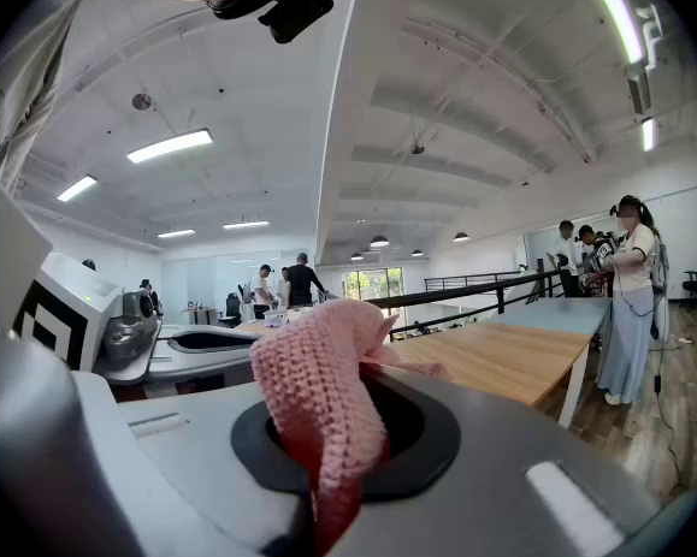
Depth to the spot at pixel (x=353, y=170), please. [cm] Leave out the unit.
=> 388.7
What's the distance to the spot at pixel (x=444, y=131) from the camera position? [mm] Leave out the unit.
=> 2628
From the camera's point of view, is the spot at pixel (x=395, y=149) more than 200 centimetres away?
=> yes
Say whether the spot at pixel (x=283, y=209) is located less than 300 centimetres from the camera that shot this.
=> no
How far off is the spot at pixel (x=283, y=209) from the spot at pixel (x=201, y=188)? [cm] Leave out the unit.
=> 241.1
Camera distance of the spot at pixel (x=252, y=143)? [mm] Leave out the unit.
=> 2713
